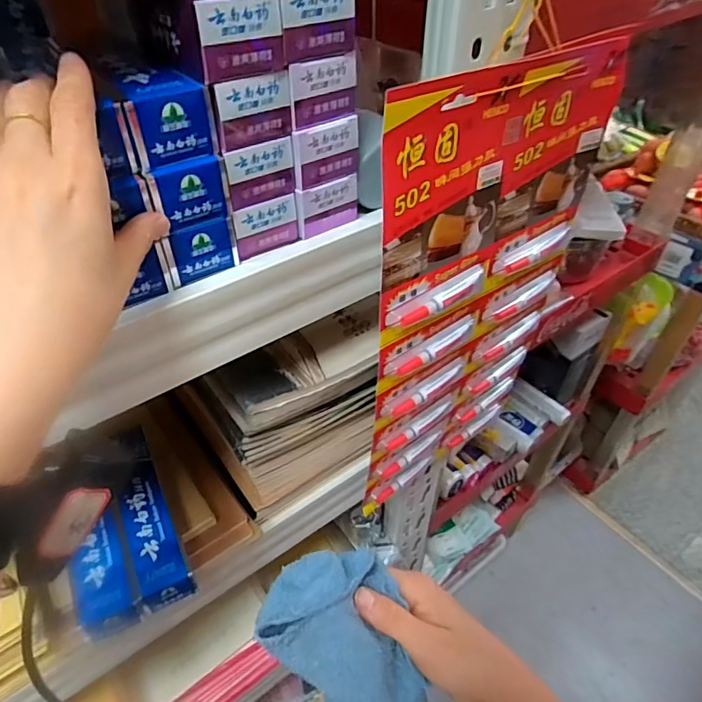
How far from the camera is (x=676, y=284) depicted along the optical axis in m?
1.011

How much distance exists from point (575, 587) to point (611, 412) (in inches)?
22.06

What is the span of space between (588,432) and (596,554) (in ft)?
1.286

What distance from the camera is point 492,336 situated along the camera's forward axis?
1.652 ft

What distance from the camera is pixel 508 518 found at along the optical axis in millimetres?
1529

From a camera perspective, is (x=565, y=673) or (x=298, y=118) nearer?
(x=298, y=118)

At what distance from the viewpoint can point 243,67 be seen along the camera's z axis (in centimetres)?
27.0

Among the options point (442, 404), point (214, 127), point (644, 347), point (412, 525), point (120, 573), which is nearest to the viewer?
point (214, 127)

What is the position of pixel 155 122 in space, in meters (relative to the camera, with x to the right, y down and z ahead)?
(-0.102, -0.119, 0.263)

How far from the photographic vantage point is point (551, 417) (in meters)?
1.061

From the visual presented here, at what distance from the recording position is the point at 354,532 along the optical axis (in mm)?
728

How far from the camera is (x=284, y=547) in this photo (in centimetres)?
52.8

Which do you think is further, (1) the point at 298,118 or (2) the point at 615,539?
(2) the point at 615,539

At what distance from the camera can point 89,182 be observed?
0.214 m

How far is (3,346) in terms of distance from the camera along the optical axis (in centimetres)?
18.6

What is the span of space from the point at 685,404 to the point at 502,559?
3.384 feet

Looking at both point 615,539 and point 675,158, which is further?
point 615,539

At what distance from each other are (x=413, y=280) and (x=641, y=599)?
168.5 centimetres

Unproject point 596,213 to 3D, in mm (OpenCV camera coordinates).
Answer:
(401, -224, 843)

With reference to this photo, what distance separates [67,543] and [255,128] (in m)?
0.241

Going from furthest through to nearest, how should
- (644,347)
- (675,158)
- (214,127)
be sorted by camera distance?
(644,347) > (675,158) > (214,127)

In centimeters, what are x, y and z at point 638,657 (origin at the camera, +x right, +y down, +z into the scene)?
(84.3, 90.2, 146.3)

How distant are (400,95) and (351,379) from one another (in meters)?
0.230
